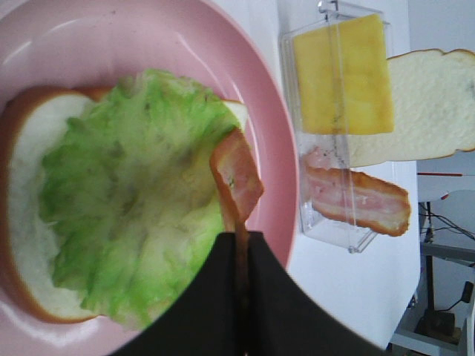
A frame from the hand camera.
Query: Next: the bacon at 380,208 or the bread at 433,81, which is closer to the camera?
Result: the bacon
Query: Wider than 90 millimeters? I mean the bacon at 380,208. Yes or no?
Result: no
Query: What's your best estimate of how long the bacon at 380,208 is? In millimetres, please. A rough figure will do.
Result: 88 millimeters
